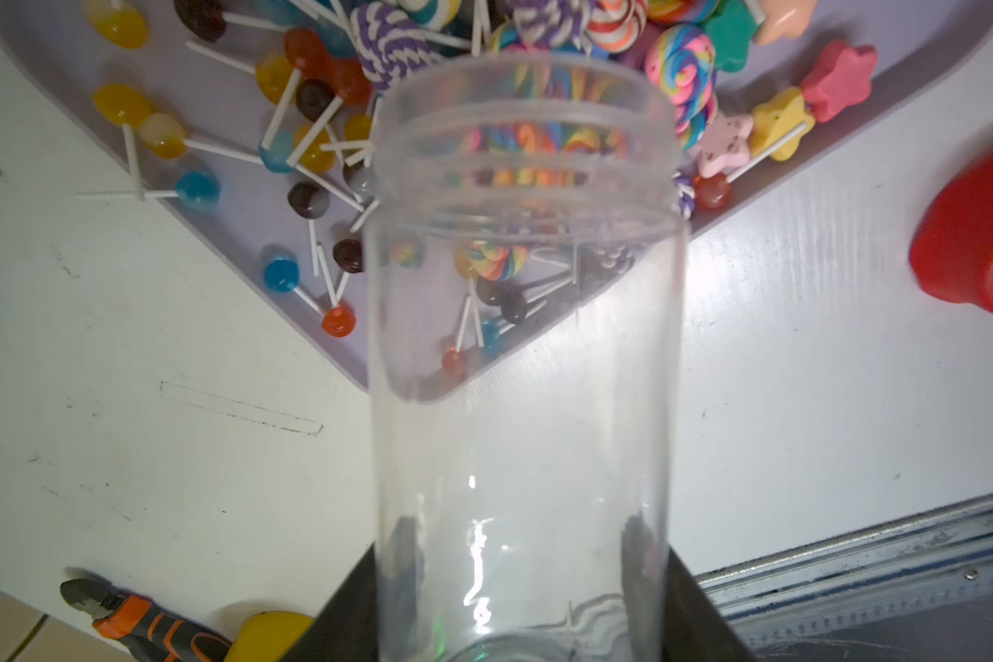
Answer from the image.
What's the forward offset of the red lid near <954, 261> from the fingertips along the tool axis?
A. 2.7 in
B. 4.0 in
B
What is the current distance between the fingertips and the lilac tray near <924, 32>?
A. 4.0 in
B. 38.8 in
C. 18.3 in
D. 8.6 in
D
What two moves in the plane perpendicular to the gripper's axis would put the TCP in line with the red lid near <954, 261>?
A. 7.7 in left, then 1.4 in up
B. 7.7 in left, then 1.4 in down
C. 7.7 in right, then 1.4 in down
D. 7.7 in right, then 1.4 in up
D
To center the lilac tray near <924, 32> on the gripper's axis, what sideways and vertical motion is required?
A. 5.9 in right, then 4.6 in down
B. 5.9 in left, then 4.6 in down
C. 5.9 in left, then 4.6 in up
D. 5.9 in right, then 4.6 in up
D
